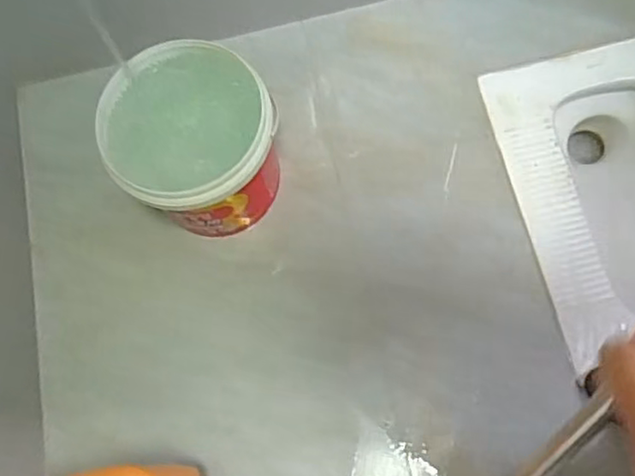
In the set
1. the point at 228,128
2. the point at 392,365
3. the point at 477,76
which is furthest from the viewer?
the point at 477,76

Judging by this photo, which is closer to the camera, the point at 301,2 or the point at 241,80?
the point at 241,80

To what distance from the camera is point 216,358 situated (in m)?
1.15

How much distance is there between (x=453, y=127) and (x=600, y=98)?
1.016ft

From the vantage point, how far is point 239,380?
113.5 centimetres

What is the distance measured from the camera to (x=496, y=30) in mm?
1300

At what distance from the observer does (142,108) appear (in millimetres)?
1037

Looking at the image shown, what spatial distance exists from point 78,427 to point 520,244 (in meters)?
0.85

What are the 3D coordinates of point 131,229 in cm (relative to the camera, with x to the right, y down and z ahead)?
(-36.2, -1.7, 127.5)

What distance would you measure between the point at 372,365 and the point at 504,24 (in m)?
0.72

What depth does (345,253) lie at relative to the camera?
3.970 ft

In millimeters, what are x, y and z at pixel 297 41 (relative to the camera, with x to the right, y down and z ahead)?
(-40, -394, 1315)

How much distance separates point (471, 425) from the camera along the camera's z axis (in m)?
1.09

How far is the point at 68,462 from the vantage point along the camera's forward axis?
3.873ft

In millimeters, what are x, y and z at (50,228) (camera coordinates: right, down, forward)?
(-526, -19, 1293)

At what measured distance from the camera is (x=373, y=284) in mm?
1192

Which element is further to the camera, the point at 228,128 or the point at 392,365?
the point at 392,365

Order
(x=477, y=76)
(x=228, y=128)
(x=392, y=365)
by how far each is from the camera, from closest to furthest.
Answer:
1. (x=228, y=128)
2. (x=392, y=365)
3. (x=477, y=76)

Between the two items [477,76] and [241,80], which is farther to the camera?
[477,76]

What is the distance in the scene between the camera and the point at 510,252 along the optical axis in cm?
118.0

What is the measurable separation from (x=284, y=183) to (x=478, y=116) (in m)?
0.39

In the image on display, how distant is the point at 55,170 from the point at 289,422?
68.4cm

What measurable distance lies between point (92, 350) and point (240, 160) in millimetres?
474
